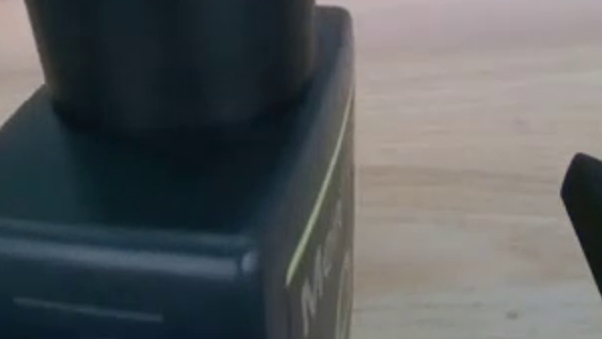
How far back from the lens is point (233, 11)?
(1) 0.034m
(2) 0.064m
2
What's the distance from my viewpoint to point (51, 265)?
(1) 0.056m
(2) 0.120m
1
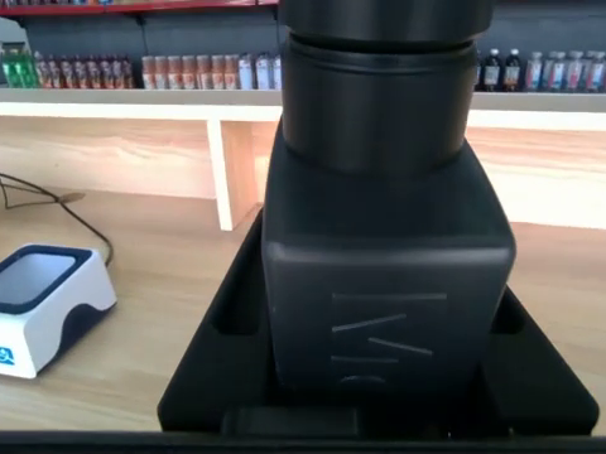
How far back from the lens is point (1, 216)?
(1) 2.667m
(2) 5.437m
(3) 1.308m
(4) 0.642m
4
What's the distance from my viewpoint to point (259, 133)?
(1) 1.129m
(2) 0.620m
2
